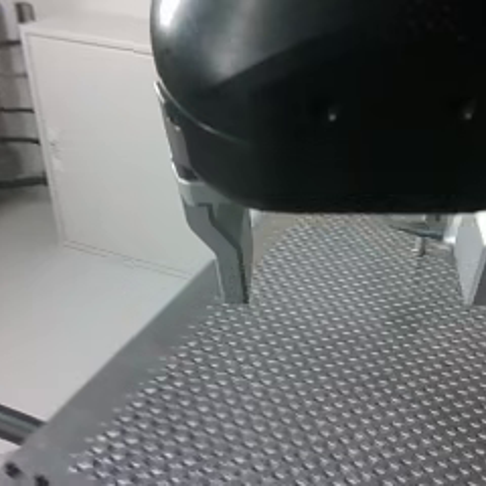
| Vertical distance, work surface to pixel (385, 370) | 0.000 meters |
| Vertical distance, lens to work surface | 0.446 meters |
